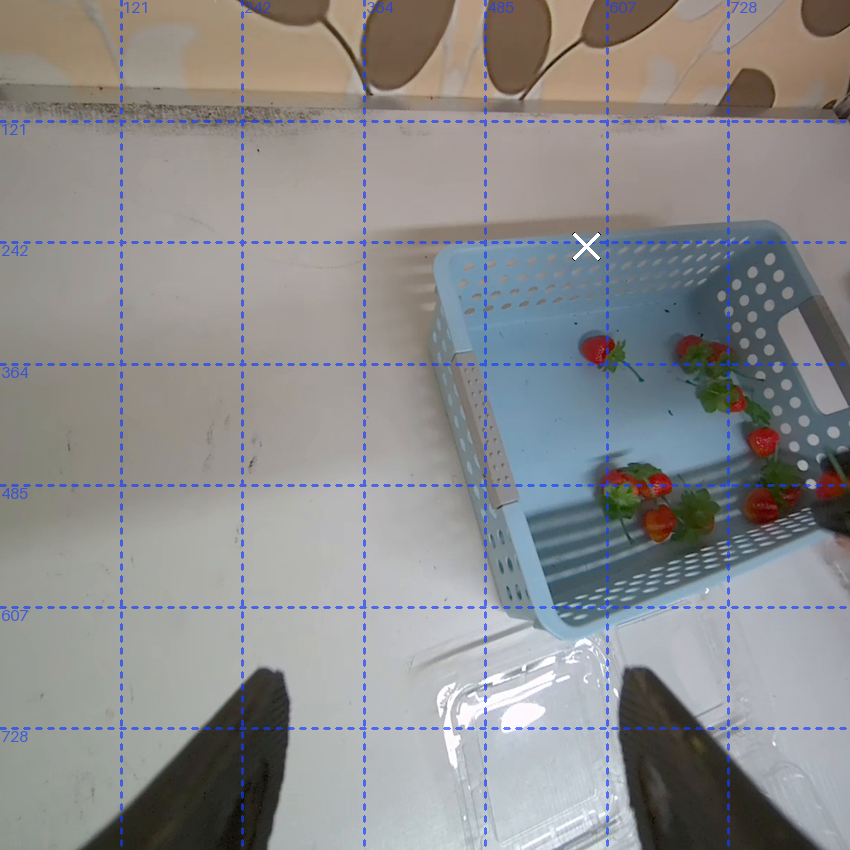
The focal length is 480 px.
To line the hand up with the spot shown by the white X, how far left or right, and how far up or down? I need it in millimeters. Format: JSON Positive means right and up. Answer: {"right_mm": 88, "up_mm": 42}
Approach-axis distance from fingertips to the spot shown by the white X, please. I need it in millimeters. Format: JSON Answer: {"value_mm": 272}
